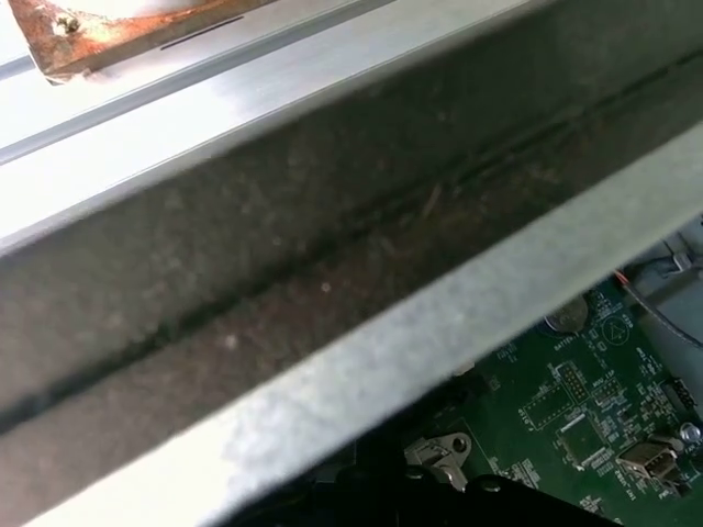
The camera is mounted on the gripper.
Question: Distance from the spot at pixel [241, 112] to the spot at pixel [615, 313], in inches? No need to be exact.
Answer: I get 8 in.

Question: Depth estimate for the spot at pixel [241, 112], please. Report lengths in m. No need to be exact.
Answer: I'd estimate 0.21 m.

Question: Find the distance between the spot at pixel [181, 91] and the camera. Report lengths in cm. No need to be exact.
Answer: 21 cm or so.

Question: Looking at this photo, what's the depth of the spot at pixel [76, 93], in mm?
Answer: Around 201 mm.

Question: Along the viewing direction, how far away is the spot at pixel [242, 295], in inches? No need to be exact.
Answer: Its depth is about 1 in.

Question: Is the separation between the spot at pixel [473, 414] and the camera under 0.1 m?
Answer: Nope

